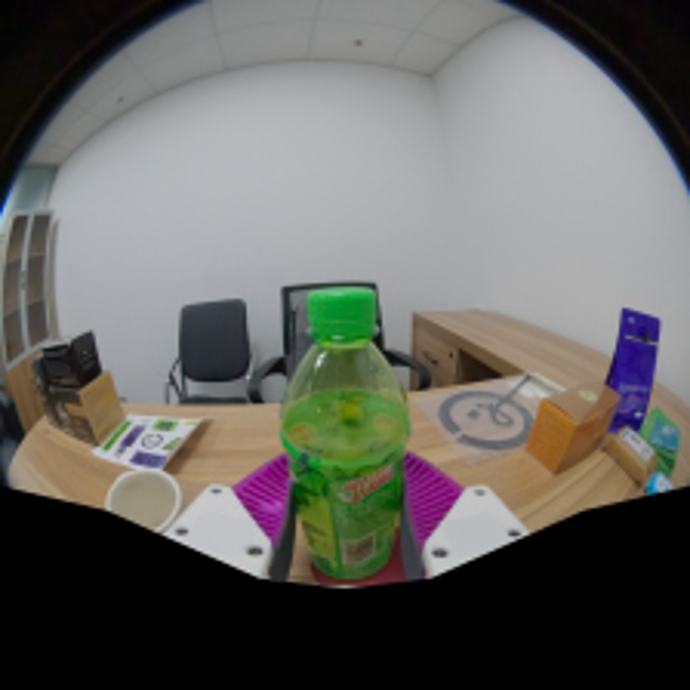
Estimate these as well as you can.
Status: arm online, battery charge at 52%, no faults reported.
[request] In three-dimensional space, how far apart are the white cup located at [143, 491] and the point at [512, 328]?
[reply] 1.141 m
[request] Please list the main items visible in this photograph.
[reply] Green bottle, white cup, boxes, purple packet, chairs, desk
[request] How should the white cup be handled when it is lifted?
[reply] Keep it upright and grip it gently
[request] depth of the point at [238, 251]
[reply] 1.317 m
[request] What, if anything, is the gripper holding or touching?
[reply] The gripper is holding a plastic bottle with a green cap.
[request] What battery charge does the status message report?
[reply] 52%
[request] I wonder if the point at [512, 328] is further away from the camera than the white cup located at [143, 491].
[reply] yes
